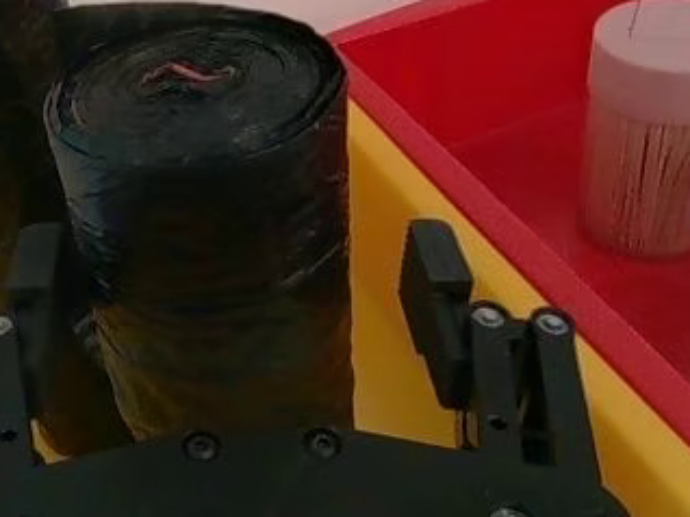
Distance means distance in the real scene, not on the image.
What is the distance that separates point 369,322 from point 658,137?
0.107 m

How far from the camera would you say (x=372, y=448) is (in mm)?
118

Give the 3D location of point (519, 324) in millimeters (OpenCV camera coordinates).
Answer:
(30, 11, 158)

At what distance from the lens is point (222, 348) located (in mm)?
133

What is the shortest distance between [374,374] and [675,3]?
6.01 inches

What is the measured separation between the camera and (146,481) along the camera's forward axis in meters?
0.111

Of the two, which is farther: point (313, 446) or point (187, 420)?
point (187, 420)

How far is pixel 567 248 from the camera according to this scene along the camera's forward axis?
318mm

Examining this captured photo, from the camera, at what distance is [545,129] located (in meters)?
0.373

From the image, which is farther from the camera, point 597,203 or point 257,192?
point 597,203

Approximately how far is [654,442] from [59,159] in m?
0.126

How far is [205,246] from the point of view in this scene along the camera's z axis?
0.387 feet

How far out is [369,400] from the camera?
0.907 ft

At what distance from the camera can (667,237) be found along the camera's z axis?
30.1 cm

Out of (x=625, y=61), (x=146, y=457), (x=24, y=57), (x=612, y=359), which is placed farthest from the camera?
(x=625, y=61)

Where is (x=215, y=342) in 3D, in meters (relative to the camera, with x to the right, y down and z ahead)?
(-0.020, 0.013, 0.132)

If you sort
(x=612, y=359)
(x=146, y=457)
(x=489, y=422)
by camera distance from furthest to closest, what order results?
(x=612, y=359) > (x=489, y=422) > (x=146, y=457)

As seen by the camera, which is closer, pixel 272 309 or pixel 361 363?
pixel 272 309

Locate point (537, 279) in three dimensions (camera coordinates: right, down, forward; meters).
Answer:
(0.046, 0.004, 0.216)

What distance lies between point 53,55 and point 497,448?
11.7 centimetres

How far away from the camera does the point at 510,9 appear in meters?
0.349

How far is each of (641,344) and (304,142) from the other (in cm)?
11.4

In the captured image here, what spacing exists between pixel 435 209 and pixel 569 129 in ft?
0.522
